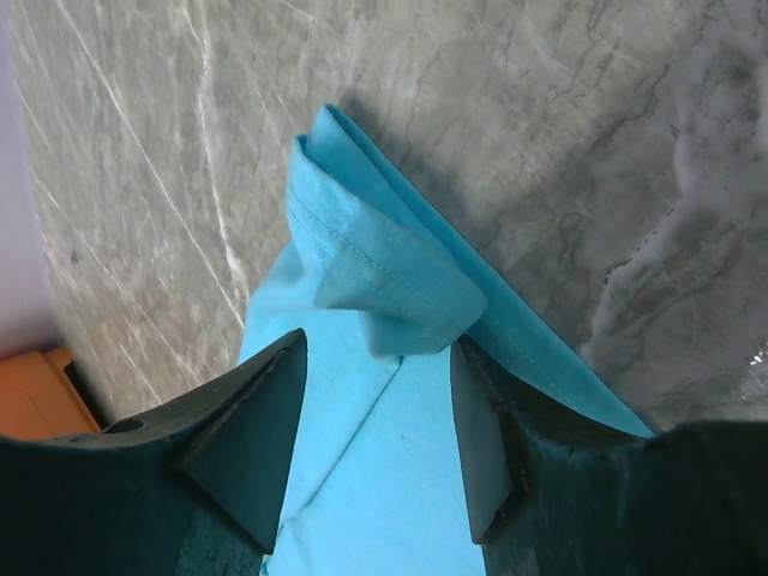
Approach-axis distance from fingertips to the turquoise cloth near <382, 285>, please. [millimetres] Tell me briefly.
The approach-axis offset between the TCP and the turquoise cloth near <382, 285> is 13 mm.

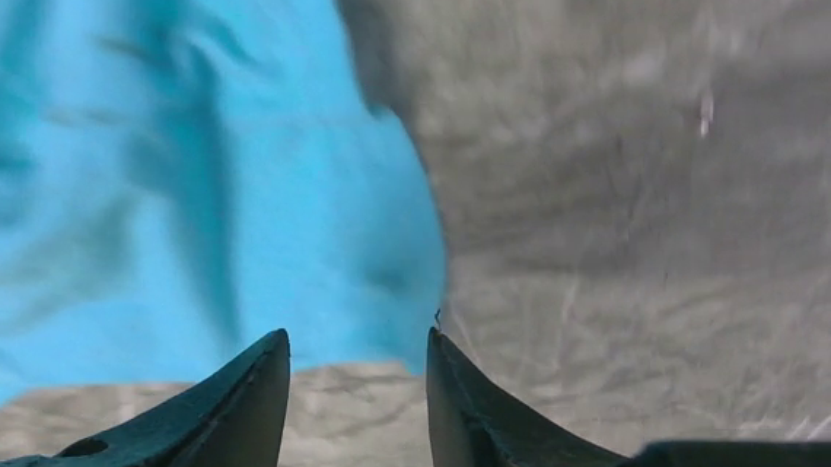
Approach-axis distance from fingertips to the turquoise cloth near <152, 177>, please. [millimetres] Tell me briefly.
The approach-axis offset between the TCP and the turquoise cloth near <152, 177> is 52 mm.

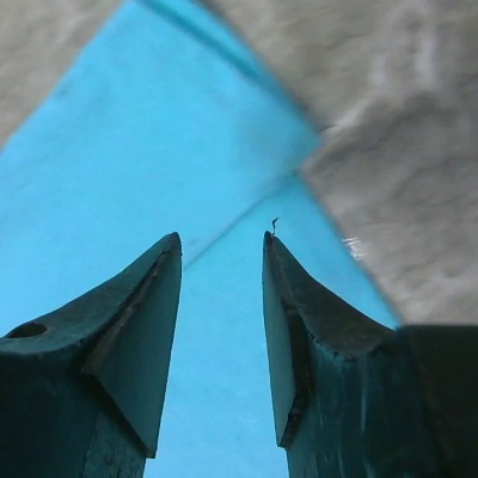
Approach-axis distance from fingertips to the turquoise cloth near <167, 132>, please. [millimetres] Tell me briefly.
The approach-axis offset between the TCP and the turquoise cloth near <167, 132> is 60 mm.

